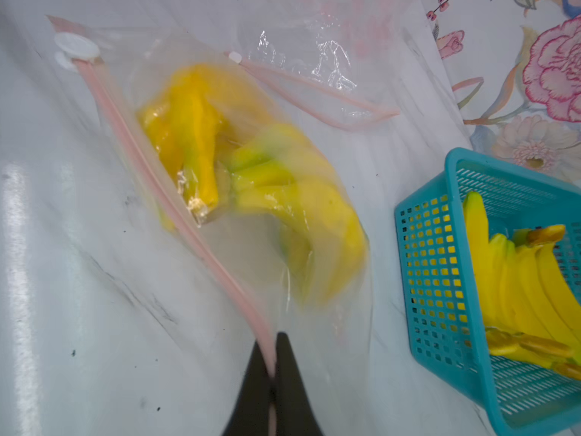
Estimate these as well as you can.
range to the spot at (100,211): 21 cm
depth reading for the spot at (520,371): 36 cm
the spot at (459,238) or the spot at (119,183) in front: The spot at (119,183)
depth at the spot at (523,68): 48 cm
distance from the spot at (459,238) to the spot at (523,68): 41 cm
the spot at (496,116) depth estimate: 52 cm
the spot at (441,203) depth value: 30 cm
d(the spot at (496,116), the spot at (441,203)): 35 cm
